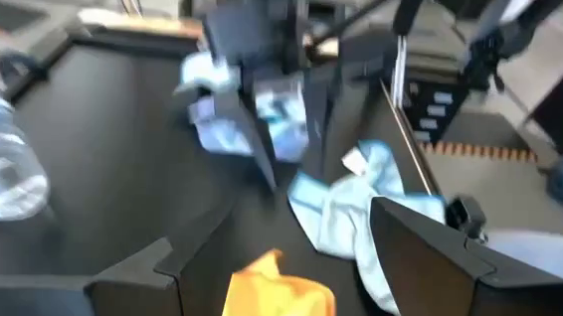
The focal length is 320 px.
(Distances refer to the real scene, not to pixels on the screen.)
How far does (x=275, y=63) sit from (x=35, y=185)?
359mm

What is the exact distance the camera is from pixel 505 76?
2943mm

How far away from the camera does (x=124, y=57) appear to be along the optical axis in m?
0.699

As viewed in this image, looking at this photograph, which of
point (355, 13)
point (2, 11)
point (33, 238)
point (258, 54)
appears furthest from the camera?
point (2, 11)

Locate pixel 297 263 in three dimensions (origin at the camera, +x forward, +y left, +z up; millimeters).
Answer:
(414, -21, -136)

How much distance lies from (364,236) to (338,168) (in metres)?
0.144

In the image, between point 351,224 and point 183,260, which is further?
point 351,224

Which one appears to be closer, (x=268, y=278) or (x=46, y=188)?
(x=268, y=278)

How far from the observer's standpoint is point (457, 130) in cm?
221.6

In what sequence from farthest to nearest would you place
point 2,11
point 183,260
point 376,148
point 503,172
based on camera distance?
point 2,11, point 503,172, point 376,148, point 183,260

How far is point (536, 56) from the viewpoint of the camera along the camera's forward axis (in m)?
3.327

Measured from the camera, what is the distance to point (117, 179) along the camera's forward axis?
0.466m

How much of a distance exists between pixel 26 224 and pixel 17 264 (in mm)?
56

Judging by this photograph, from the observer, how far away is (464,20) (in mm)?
3526

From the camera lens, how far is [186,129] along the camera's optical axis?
0.562 m

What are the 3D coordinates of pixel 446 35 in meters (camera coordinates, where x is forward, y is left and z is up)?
(3.319, -1.700, 1.271)

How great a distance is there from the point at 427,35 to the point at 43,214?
3.601 metres

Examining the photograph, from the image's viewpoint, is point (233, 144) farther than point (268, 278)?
Yes

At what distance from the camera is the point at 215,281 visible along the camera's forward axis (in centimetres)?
8.0

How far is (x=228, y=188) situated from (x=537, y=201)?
80.90 inches

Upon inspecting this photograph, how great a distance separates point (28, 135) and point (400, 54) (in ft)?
2.397

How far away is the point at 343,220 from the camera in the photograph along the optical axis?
464 mm

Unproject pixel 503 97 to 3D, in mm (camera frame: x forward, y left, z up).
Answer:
(2659, -1834, 498)
